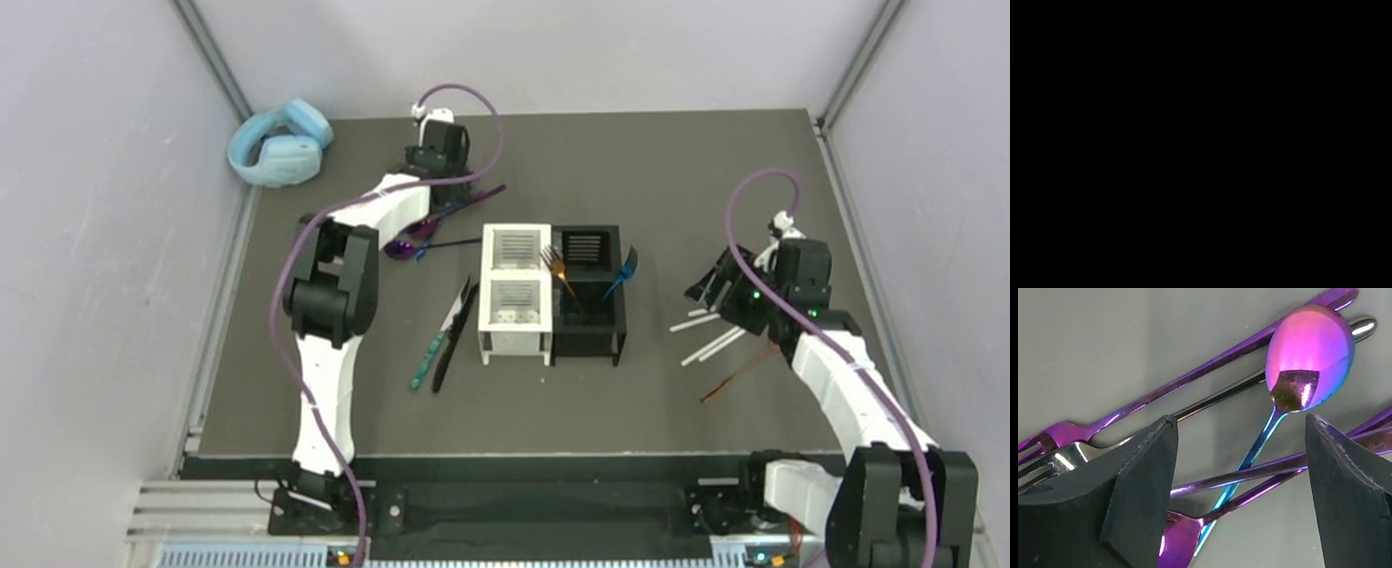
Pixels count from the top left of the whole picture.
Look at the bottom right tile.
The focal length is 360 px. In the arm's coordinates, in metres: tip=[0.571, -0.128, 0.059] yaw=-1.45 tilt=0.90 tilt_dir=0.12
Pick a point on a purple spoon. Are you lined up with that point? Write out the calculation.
Purple spoon: pixel (1310, 354)
Where the gripper would land if lowered vertically: (1240, 417)
Gap right in the picture ≈ 0.032 m
Gap up in the picture ≈ 0.029 m
Picture right, in the arm's axes = (cos(yaw), sin(yaw)) = (cos(-1.45), sin(-1.45)) = (0.121, -0.993)
Picture up, in the arm's axes = (-sin(yaw), cos(yaw)) = (0.993, 0.121)
Move = gap right × picture right + gap up × picture up = 0.032 × (0.121, -0.993) + 0.029 × (0.993, 0.121) = (0.033, -0.028) m
New position = tip + move = (0.571, -0.128) + (0.033, -0.028) = (0.604, -0.156) m
Distance to move = √(0.033² + (-0.028)²) = 0.043 m
Lined up (within 0.02 m)? 0.043 ≥ 0.02, so no
